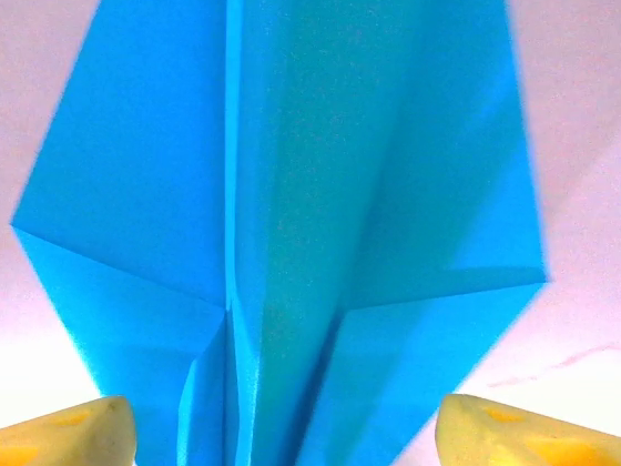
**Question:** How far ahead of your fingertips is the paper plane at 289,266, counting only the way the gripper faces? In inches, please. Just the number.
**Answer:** 1.2

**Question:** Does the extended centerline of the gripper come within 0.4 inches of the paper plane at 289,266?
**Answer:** Nope

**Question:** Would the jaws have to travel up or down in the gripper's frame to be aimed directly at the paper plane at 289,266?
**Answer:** up

